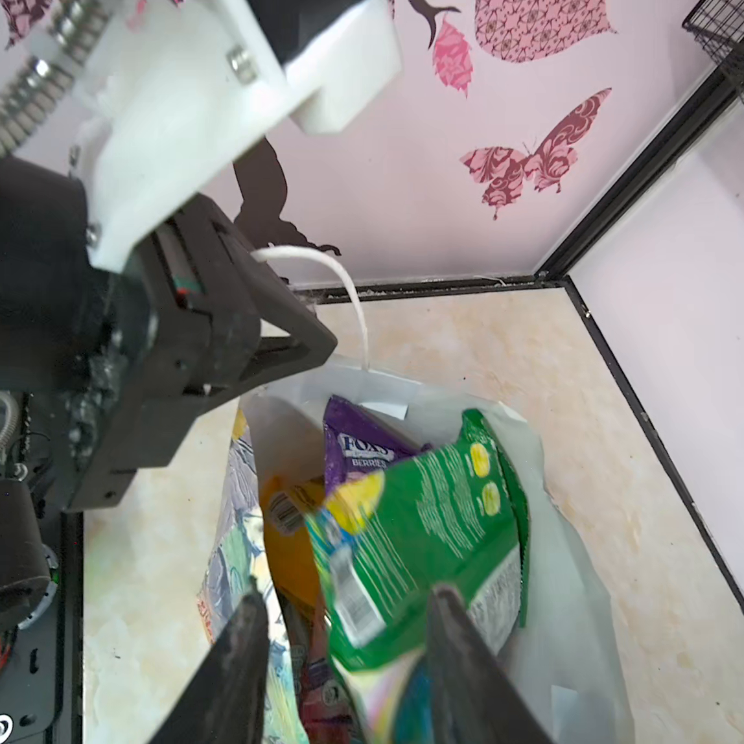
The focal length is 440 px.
Question: In the camera image, with column numbers increasing rightward, does the green packet near <433, 520> have a smaller or larger column number than the gripper? Return JSON.
Answer: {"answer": "larger"}

Question: Gripper yanks the green packet near <433, 520> sideways, camera view: which way does it go, left or right? Return JSON.
Answer: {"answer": "left"}

